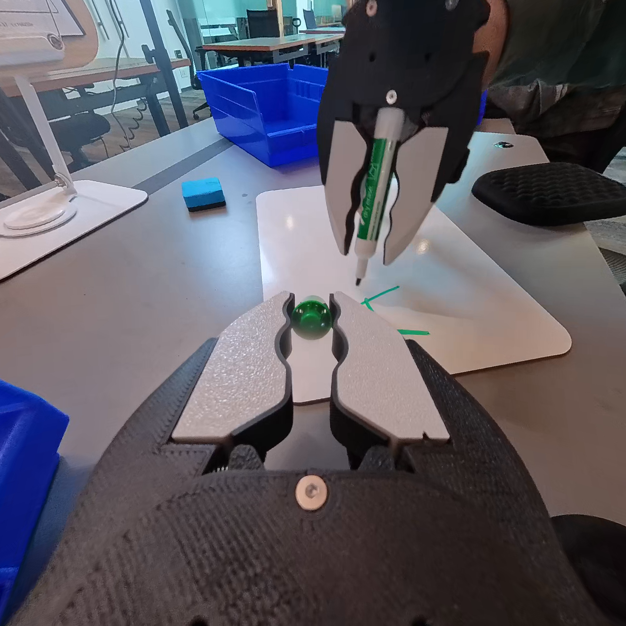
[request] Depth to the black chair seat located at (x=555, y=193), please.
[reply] 12.6 in
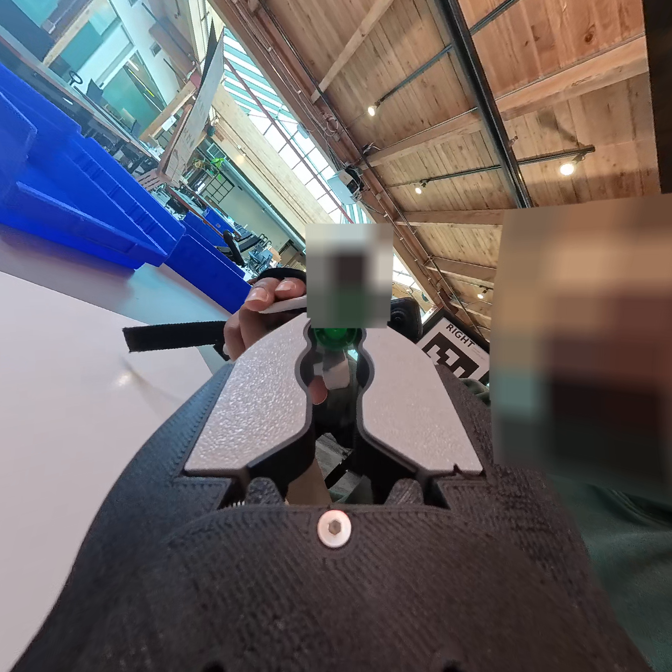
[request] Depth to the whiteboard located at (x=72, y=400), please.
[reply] 7.5 in
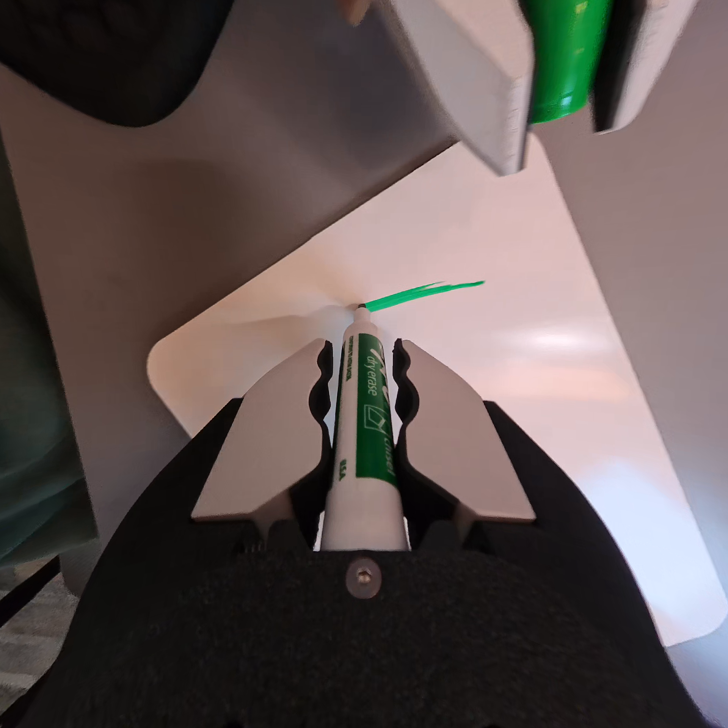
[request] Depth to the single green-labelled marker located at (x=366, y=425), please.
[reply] 3.2 in
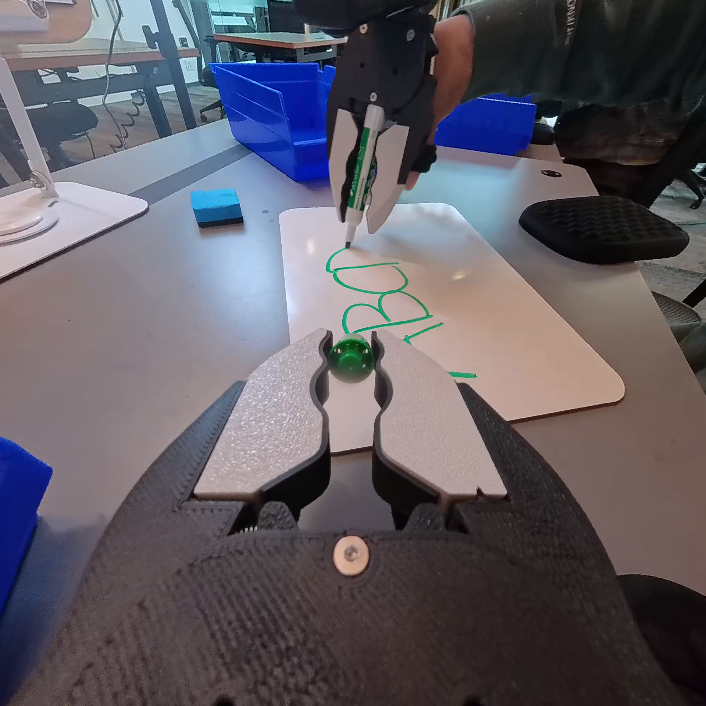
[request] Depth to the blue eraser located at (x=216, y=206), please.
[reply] 13.0 in
